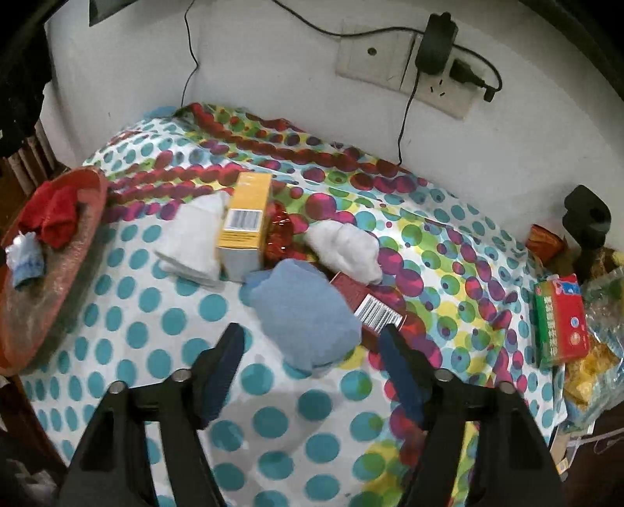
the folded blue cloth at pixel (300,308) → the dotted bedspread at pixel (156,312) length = 13.1 cm
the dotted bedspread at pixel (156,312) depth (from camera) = 17.3 cm
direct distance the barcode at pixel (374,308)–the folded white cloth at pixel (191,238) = 14.7 cm
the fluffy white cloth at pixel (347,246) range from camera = 18.2 cm
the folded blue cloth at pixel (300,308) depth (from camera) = 14.4 cm
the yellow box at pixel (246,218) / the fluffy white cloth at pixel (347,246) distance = 7.9 cm
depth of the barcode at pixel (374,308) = 16.7 cm
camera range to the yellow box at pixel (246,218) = 17.1 cm
